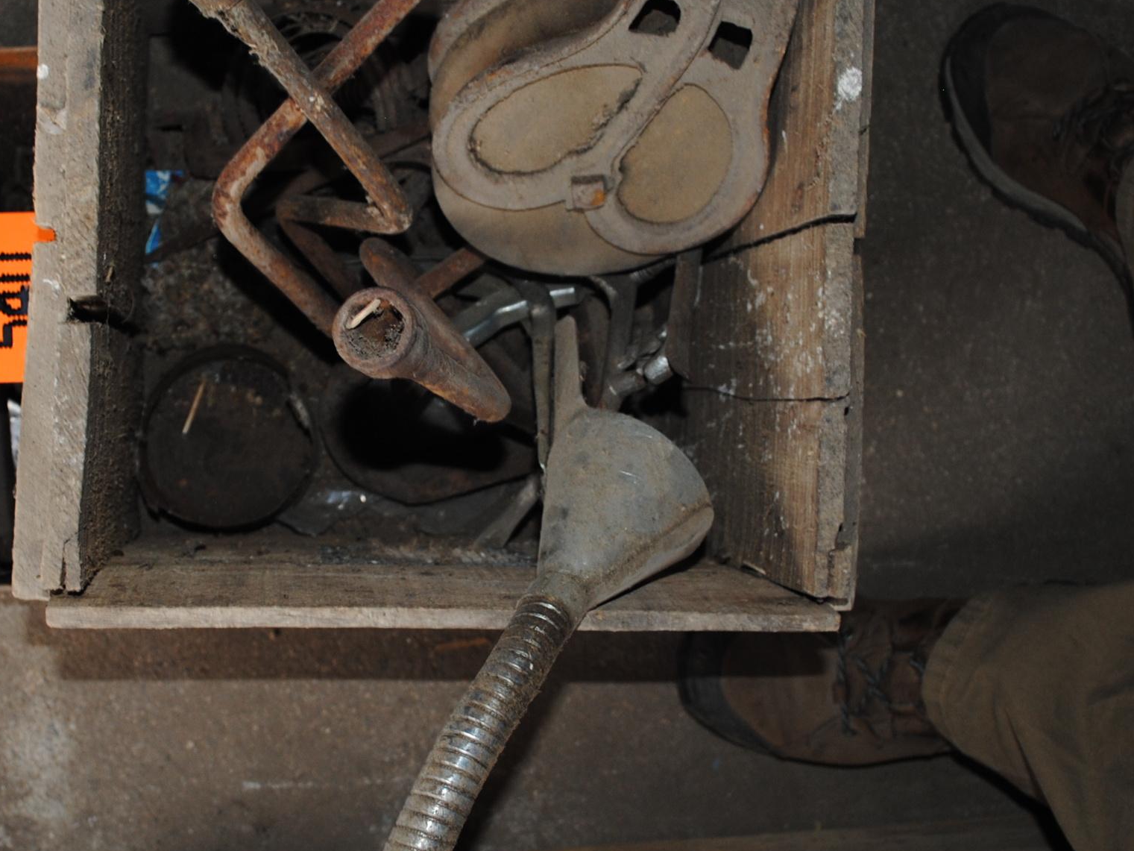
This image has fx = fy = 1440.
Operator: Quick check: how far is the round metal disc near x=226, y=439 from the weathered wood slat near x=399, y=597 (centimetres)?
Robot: roughly 23.5cm
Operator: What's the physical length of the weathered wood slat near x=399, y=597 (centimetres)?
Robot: 36.0cm or so.
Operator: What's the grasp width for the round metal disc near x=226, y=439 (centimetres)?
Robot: Somewhere near 10.4cm.
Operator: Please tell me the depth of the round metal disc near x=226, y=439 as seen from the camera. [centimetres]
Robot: Approximately 86.7cm.
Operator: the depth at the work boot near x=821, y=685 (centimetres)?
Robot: I'd estimate 93.0cm.
